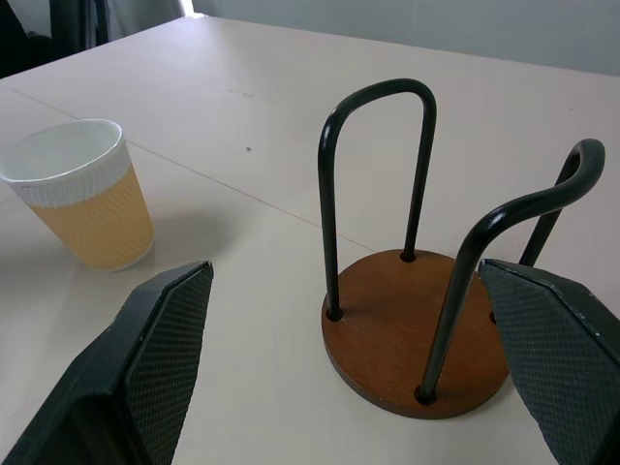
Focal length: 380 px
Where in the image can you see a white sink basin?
I can't find the white sink basin in this picture.
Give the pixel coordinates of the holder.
417,328
